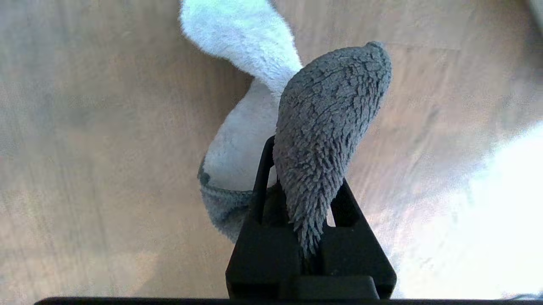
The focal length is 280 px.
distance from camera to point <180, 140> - 0.247 m
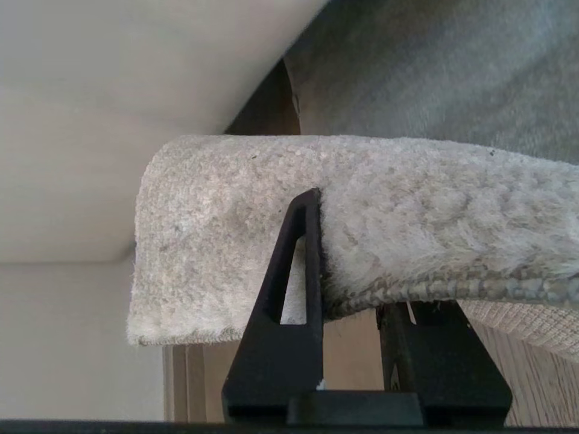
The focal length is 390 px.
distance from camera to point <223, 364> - 0.715 m
